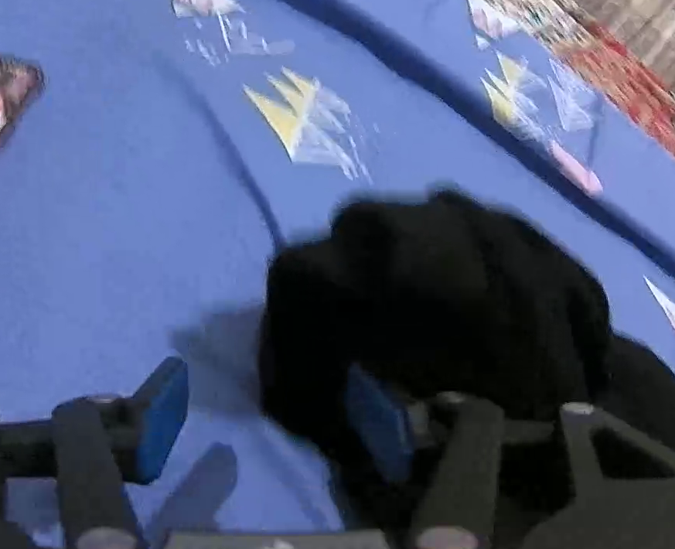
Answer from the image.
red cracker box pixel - no red cracker box in this image
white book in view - no
blue bedsheet in frame - yes
nearer the camera, the point at (127, 87) or the point at (636, 238) - the point at (127, 87)
